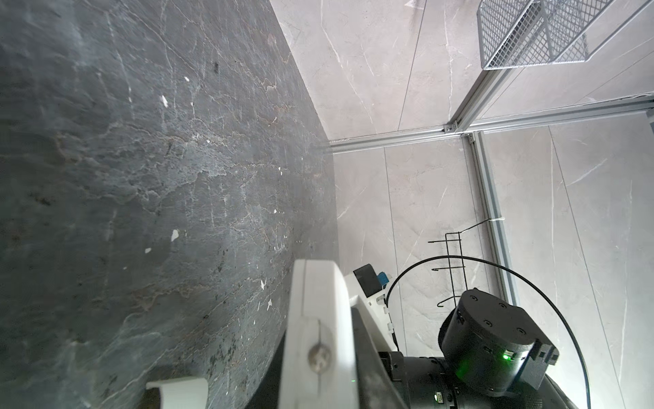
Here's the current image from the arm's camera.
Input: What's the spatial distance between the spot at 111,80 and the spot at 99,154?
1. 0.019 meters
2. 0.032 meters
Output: 2. 0.032 meters
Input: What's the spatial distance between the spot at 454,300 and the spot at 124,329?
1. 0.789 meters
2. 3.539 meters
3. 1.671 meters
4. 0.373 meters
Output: 1. 0.789 meters
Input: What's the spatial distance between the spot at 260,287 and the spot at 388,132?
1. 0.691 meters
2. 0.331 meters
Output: 1. 0.691 meters
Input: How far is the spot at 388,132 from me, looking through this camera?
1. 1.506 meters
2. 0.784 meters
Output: 2. 0.784 meters
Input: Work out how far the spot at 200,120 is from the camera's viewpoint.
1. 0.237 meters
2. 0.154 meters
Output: 2. 0.154 meters
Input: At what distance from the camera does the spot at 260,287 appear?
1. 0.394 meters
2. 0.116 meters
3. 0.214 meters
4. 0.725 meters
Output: 3. 0.214 meters
